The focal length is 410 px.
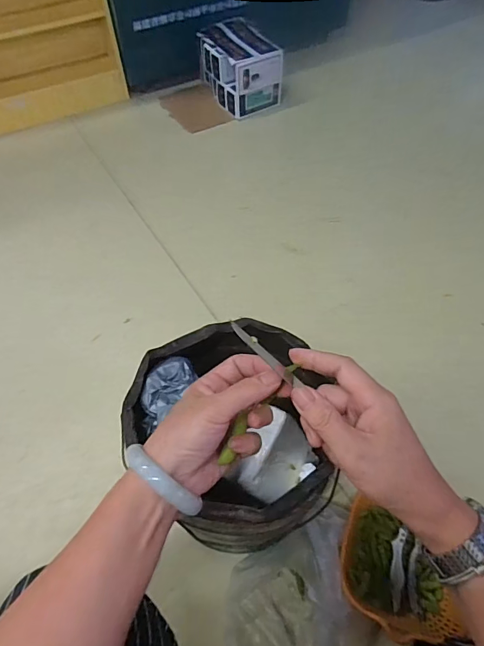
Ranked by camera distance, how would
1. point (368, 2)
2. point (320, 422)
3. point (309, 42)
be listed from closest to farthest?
1. point (320, 422)
2. point (309, 42)
3. point (368, 2)

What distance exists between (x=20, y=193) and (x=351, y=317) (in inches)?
41.64

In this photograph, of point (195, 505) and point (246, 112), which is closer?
point (195, 505)

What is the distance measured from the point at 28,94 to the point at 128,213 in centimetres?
68.3

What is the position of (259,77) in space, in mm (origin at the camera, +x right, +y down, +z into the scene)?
(59, -846, 1429)

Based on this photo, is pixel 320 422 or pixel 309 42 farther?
pixel 309 42

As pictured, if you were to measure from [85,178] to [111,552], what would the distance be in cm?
125.7

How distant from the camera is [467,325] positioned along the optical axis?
3.329ft

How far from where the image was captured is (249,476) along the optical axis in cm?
56.5

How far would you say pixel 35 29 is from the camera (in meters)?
1.380

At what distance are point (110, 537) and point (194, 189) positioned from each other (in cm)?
115.3

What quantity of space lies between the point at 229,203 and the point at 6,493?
2.969ft

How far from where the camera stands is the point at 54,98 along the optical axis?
1.507 metres

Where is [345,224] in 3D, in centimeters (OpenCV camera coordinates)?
(29.6, -28.2, 118.0)

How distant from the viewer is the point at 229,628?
65.2 cm

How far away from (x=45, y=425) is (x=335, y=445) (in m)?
0.741

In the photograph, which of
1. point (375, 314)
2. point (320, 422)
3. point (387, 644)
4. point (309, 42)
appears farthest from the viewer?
point (309, 42)

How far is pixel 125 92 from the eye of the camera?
1557 mm

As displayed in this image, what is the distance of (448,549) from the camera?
27.2 cm

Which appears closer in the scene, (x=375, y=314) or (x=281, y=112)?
(x=375, y=314)

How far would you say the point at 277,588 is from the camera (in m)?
0.696

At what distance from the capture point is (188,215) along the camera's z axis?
121.3cm

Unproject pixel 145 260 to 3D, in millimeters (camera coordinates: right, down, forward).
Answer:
(-263, -169, 1130)
